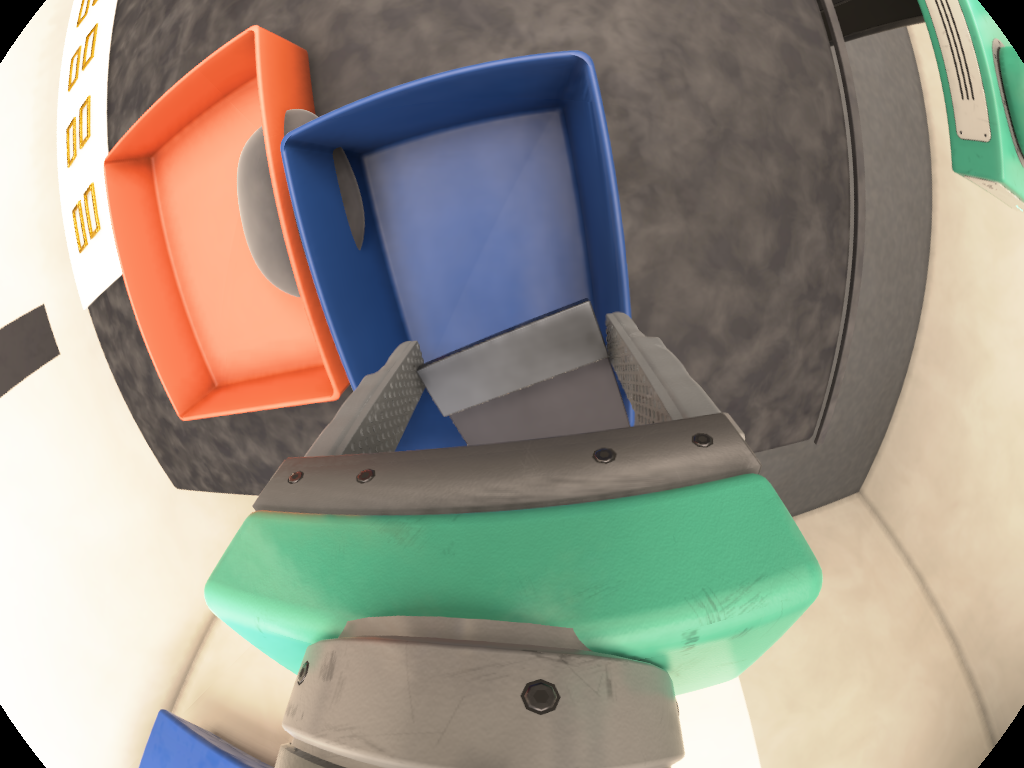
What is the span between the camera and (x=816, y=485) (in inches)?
58.55

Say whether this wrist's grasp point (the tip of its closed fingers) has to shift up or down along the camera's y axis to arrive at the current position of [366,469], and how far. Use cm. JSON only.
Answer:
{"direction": "down", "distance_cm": 3.8}

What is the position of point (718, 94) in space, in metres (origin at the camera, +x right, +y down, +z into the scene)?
(0.200, -0.280, 0.232)

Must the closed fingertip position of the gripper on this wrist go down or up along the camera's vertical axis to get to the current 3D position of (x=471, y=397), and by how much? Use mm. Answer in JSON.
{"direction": "down", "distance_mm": 25}

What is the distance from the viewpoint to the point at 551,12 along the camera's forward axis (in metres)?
0.206

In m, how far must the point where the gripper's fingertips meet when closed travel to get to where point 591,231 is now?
0.152

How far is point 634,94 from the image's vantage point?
0.802 ft

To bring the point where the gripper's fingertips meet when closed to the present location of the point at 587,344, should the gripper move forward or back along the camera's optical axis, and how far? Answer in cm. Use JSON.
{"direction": "back", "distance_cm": 1.9}

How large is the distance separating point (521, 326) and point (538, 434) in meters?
0.065

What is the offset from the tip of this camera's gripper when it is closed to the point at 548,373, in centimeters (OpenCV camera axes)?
(1.7, 1.3, -1.1)

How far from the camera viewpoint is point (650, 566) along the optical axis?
4.4cm

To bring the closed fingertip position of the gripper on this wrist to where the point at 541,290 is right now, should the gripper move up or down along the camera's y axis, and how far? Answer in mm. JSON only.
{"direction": "up", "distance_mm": 70}

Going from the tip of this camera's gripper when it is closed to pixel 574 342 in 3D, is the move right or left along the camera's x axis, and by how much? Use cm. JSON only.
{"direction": "right", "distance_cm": 2.8}

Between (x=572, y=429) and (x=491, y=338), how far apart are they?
0.070 metres

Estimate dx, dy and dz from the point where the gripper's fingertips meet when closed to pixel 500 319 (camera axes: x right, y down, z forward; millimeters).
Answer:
(-12, -44, 167)

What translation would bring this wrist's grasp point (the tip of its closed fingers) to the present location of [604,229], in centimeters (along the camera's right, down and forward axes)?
(6.1, -8.4, 3.8)

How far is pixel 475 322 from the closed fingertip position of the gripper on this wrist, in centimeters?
17.8

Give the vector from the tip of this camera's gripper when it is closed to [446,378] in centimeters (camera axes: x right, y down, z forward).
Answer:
(-3.3, 1.6, -0.8)

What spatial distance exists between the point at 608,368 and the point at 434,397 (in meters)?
0.089

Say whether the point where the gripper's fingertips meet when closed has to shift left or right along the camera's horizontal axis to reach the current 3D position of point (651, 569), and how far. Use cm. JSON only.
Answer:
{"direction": "right", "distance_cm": 1.9}
